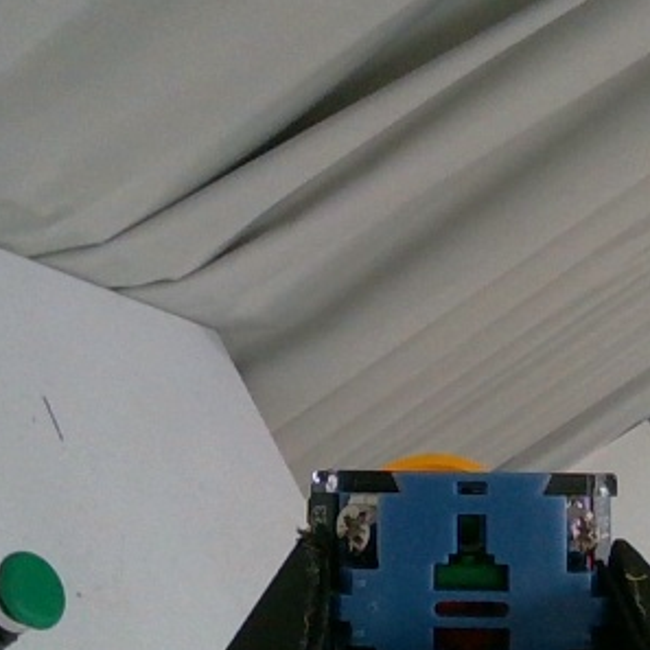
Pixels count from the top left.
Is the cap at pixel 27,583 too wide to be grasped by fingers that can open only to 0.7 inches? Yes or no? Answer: Yes
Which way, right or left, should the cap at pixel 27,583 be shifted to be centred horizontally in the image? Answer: right
